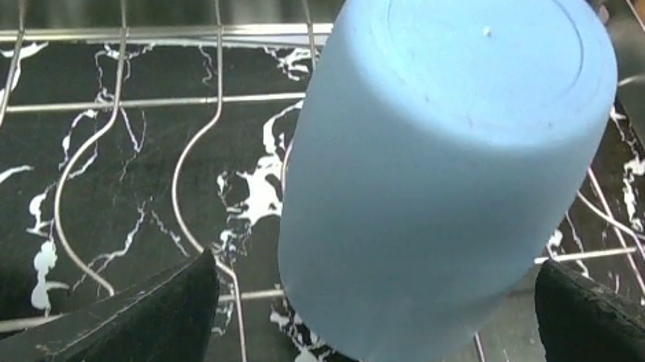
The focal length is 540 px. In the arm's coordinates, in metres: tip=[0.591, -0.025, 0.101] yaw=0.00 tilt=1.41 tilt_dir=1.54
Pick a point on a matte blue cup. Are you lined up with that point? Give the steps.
Matte blue cup: pixel (461, 91)
Going straight down, the gripper lands at: (373, 273)
Gap right in the picture ≈ 0.004 m
Gap up in the picture ≈ 0.003 m
Picture right, in the arm's axes = (cos(yaw), sin(yaw)) = (cos(0.00), sin(0.00)) = (1.000, 0.000)
Picture up, in the arm's axes = (-sin(yaw), cos(yaw)) = (0.000, 1.000)
Move = gap right × picture right + gap up × picture up = 0.004 × (1.000, 0.000) + 0.003 × (0.000, 1.000) = (0.004, 0.003) m
Target = tip + move = (0.591, -0.025) + (0.004, 0.003) = (0.595, -0.022) m
Length of the move = √(0.004² + 0.003²) = 0.005 m
Lined up (within 0.02 m)? 0.005 < 0.02, so yes
